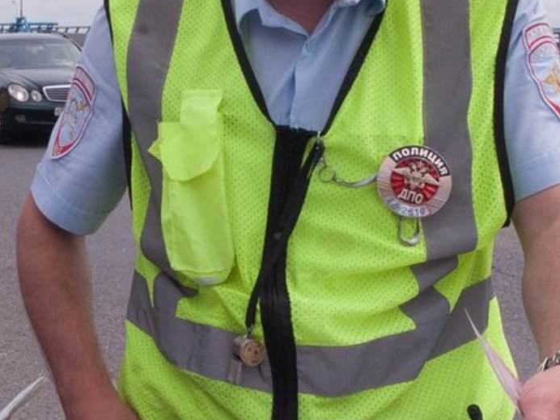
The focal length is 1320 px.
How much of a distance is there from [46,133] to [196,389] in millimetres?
15727

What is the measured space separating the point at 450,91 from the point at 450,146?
0.25ft

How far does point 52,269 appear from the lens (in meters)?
2.12

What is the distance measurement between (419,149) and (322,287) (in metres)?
0.22

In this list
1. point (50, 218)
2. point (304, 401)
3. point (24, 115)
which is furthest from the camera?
point (24, 115)

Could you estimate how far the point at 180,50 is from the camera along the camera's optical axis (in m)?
1.88

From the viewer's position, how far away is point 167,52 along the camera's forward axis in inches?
74.1

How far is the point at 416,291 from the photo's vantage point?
5.90 feet

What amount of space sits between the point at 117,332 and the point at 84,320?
4.44 metres

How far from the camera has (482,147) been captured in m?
1.82

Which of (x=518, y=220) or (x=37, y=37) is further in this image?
(x=37, y=37)

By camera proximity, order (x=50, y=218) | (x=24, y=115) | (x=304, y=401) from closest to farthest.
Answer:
(x=304, y=401) < (x=50, y=218) < (x=24, y=115)

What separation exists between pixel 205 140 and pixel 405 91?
0.91 ft

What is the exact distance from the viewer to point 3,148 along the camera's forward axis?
54.0 ft

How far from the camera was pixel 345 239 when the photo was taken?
1770 millimetres

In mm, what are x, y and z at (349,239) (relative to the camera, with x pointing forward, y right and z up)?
(1769, 92, -40)

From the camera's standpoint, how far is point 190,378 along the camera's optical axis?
1.85 metres

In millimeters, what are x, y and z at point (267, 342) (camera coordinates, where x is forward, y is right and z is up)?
(1764, -17, -177)

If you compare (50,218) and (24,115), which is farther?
(24,115)

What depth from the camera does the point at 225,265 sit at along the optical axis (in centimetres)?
179

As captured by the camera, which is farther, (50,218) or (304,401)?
(50,218)

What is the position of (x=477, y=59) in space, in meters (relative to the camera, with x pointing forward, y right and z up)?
(1.82, 0.27, 0.21)

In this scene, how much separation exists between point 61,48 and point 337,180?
17.6m
